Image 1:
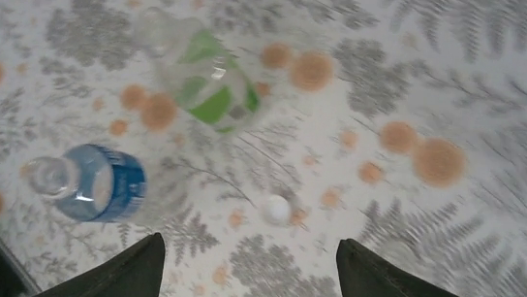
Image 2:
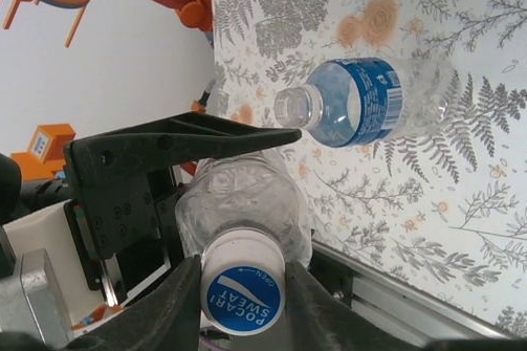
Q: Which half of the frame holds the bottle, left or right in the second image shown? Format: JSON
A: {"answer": "right"}
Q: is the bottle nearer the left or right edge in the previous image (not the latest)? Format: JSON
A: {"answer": "left"}
